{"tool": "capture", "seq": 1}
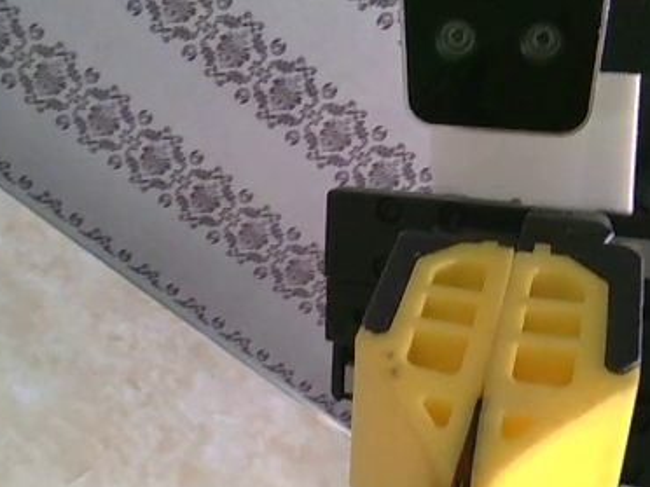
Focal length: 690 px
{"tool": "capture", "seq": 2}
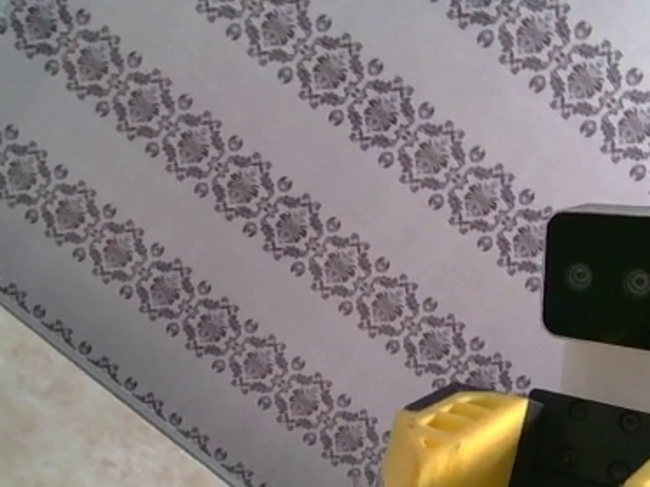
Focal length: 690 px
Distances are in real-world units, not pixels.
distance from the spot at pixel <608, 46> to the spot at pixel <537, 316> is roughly twenty-five centimetres
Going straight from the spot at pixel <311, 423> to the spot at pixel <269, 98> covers thirty-two centimetres.
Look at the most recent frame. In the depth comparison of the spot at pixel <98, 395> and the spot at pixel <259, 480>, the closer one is the spot at pixel <98, 395>.
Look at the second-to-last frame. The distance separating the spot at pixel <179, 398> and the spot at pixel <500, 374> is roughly forty-eight centimetres.
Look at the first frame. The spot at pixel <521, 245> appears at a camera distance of fifteen centimetres.
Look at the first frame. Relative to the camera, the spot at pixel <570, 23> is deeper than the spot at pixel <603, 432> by three centimetres.
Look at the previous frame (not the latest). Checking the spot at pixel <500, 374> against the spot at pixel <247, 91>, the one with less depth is the spot at pixel <500, 374>.
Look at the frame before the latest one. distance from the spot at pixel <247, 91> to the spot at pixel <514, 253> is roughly fifty-four centimetres
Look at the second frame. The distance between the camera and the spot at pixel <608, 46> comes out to fifty-nine centimetres.
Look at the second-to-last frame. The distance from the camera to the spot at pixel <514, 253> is fifteen centimetres.
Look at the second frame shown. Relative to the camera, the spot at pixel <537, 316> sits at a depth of sixty-four centimetres.
